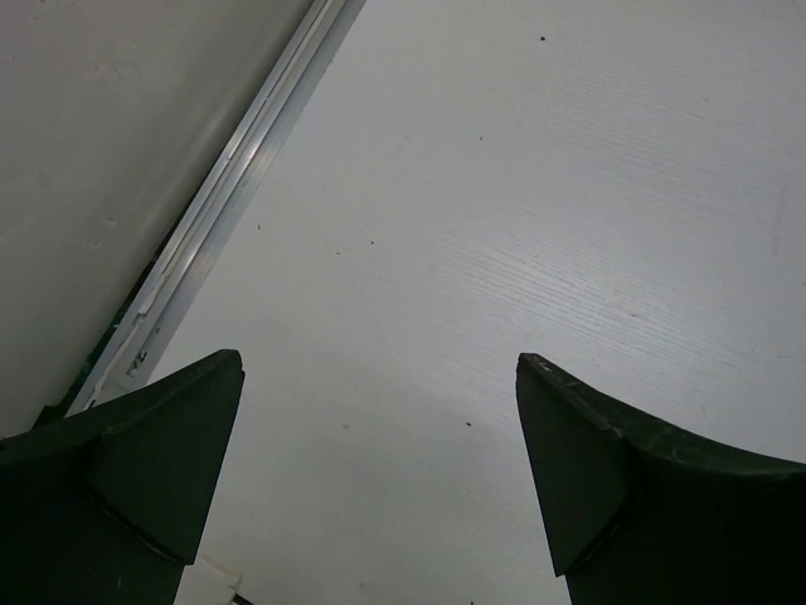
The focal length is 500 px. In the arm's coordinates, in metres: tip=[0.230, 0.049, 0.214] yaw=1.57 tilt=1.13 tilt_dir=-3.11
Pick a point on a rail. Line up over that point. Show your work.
Rail: pixel (239, 177)
Going straight down, the gripper lands at: (411, 400)
Error right in the picture: about -0.151 m
Error up in the picture: about 0.195 m
Picture right, in the arm's axes = (cos(yaw), sin(yaw)) = (cos(1.57), sin(1.57)) = (0.001, 1.000)
Picture up, in the arm's axes = (-sin(yaw), cos(yaw)) = (-1.000, 0.001)
Move = error right * picture right + error up * picture up = -0.151 * (0.001, 1.000) + 0.195 * (-1.000, 0.001) = (-0.195, -0.151) m
Goal = tip + move = (0.230, 0.049) + (-0.195, -0.151) = (0.035, -0.102) m
Length of the move = sqrt((-0.195)^2 + (-0.151)^2) = 0.247 m
Lined up already (within 0.02 m)? 0.247 >= 0.02, so no
